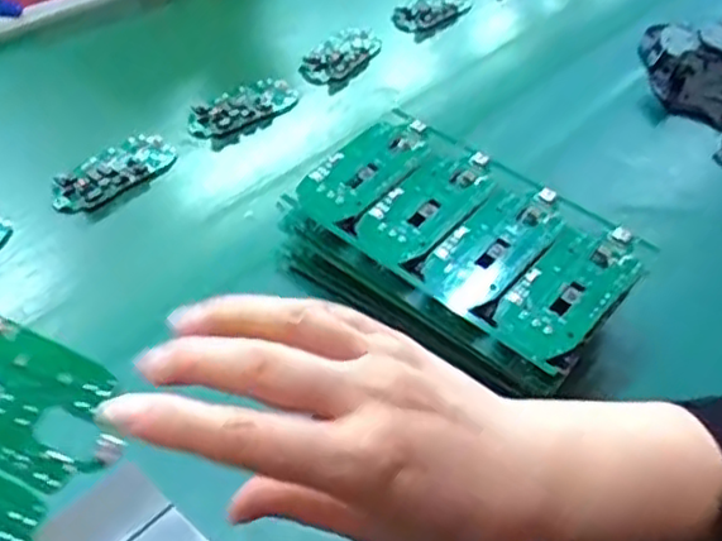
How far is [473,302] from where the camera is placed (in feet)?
1.444

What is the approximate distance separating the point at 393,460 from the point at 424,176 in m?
0.268

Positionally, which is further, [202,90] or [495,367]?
[202,90]

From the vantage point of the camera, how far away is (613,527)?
295mm

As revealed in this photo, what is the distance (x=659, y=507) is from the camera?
295 millimetres

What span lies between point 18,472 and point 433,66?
0.580m

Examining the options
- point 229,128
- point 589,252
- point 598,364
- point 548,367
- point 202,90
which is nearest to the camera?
point 548,367

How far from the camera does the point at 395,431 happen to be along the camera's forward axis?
0.860 feet

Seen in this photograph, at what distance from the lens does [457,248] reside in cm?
46.3

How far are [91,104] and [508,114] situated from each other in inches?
15.54

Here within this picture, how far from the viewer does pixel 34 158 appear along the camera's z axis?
77.6cm

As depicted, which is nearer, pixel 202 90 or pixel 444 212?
pixel 444 212

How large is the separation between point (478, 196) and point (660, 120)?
0.292 m

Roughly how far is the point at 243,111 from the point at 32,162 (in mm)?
264

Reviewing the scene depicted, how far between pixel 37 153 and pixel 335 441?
2.055ft

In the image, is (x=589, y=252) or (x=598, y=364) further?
(x=598, y=364)

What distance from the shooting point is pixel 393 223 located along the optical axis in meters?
0.474

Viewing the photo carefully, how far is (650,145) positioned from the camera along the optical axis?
669 mm

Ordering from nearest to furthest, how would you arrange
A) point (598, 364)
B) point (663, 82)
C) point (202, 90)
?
1. point (598, 364)
2. point (663, 82)
3. point (202, 90)

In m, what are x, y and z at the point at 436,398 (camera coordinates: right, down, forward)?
(0.026, 0.044, 0.280)

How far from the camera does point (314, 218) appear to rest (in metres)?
0.481

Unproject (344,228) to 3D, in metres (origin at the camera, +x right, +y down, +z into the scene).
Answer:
(-0.010, -0.025, 0.477)

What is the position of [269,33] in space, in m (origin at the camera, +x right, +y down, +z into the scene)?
(-0.093, -0.244, 0.827)
